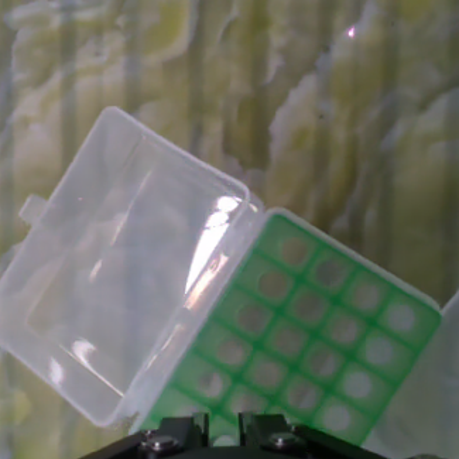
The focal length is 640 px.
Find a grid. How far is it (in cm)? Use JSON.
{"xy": [317, 332], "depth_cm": 26.6}
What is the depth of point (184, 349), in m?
0.270
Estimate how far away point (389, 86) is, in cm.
39.1
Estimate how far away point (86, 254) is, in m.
0.400
